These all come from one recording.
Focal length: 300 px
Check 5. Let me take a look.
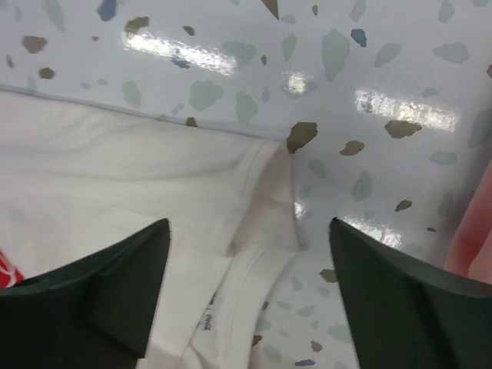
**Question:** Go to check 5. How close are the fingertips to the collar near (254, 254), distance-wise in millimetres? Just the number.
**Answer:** 78

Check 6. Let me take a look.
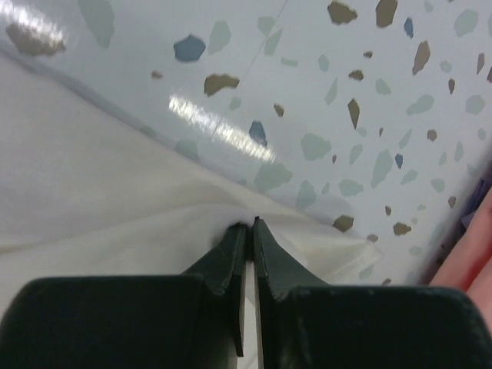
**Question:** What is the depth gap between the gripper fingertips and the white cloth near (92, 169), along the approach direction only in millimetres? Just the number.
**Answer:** 19

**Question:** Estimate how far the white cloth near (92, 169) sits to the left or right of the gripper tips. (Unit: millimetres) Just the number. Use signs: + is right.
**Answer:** -76

